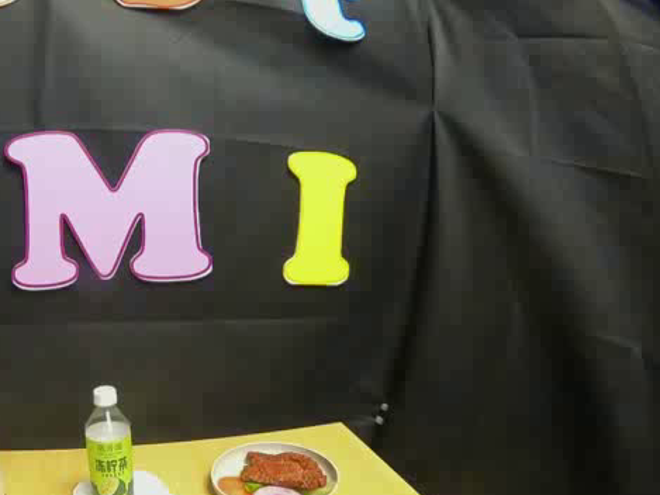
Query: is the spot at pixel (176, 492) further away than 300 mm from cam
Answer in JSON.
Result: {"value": true}
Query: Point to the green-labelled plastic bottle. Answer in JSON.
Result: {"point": [109, 449]}
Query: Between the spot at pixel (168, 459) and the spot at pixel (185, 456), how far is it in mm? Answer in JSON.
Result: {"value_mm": 32}
